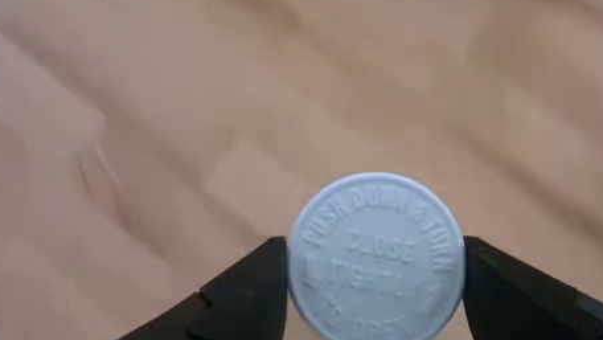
Along the camera's viewing axis, the spot at column 122, row 211 is 0.289m out.
When the spot at column 442, row 147 and the spot at column 578, row 297 are compared by distance to the camera, the closer is the spot at column 578, row 297.
Relative to the camera, the spot at column 240, row 294 sits at a depth of 0.074m.
The spot at column 49, row 64 lies at roughly 0.320m from the camera.
